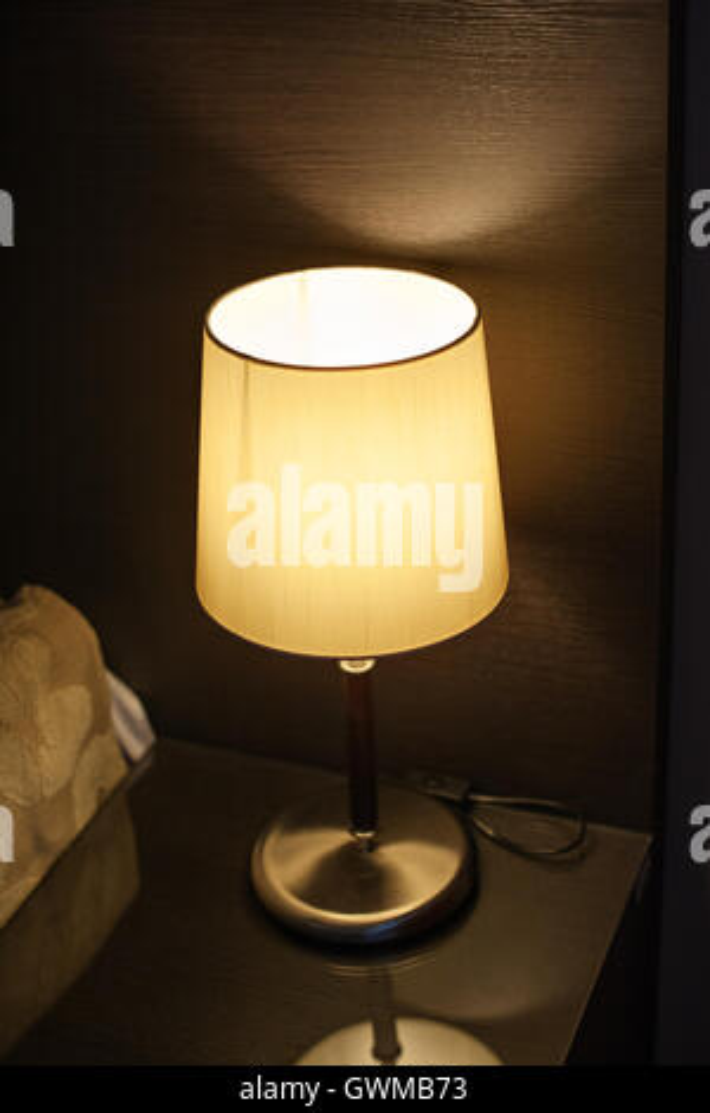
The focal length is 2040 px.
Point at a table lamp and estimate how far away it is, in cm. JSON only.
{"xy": [349, 552], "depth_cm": 128.5}
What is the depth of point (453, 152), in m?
1.364
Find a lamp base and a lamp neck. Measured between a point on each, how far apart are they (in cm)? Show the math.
Lamp base: pixel (360, 875), depth ≈ 145.8 cm
Lamp neck: pixel (360, 751), depth ≈ 143.9 cm
Gap in the image plane ≈ 9.0 cm
Depth gap = 145.8 - 143.9 = 1.9 cm
Total distance = √(gap in the image plane² + depth gap²) = √(9.0² + 1.9²) = 9.2 cm
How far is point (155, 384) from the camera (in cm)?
152.0
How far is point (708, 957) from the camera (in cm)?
161.6
